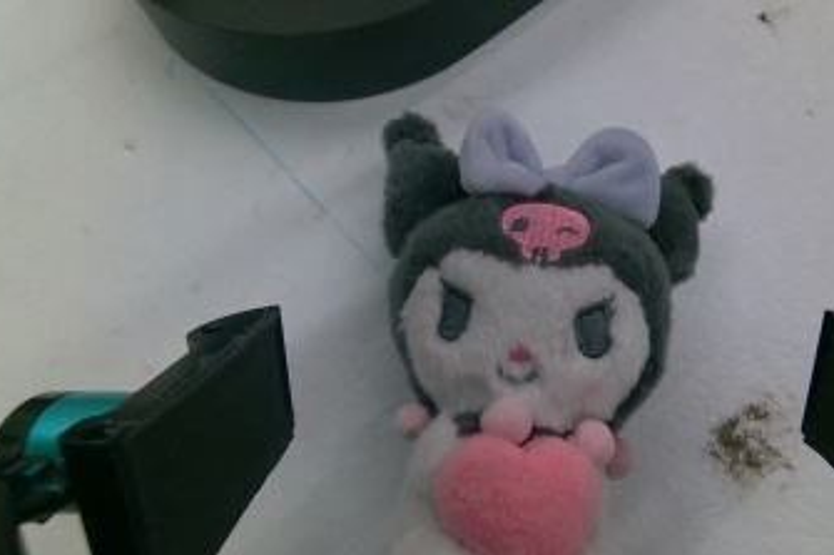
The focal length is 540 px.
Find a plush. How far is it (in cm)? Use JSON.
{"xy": [546, 255], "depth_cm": 11.2}
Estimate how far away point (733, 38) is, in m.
0.20
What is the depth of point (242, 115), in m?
0.19
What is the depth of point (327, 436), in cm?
15.1
